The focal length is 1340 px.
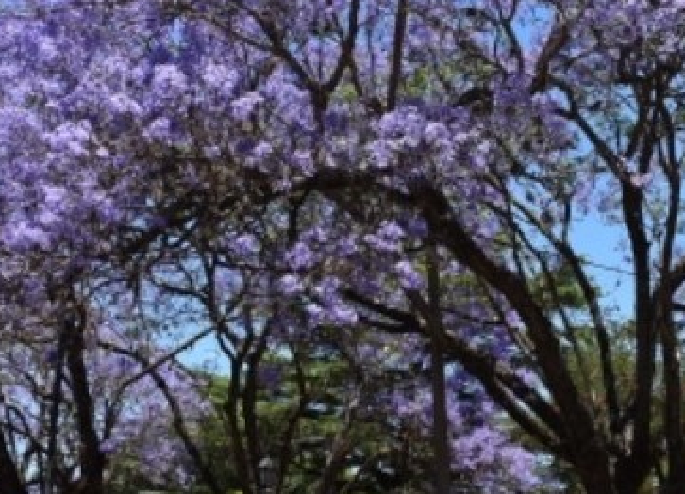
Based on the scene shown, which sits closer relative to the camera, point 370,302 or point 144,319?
point 370,302

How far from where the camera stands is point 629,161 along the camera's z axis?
1781cm

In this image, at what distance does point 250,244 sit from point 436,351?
3155 millimetres

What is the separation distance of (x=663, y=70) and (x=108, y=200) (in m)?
6.72

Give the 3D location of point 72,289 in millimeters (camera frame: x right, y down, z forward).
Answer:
(-3026, 470, 15257)

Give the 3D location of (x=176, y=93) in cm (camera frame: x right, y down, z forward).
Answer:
(-175, -163, 1419)

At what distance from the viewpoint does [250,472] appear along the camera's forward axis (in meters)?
28.2

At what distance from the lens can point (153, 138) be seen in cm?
1404

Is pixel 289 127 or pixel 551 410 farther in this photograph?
pixel 551 410

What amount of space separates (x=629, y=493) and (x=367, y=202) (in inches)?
248

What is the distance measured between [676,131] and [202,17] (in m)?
8.02

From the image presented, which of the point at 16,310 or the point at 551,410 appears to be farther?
the point at 551,410

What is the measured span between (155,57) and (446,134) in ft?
11.4

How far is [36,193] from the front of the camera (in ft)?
50.2

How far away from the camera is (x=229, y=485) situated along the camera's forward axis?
39269mm

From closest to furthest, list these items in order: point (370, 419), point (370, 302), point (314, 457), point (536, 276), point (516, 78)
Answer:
point (516, 78), point (370, 302), point (536, 276), point (370, 419), point (314, 457)

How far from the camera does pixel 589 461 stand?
59.0ft

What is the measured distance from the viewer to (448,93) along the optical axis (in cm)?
1663

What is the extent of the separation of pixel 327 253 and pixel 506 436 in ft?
61.7

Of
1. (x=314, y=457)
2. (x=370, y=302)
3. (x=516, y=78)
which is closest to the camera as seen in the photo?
(x=516, y=78)

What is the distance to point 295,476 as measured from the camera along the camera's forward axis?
38750 mm

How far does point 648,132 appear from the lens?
18057 millimetres

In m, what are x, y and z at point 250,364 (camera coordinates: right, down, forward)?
(-1.75, 2.24, 25.80)
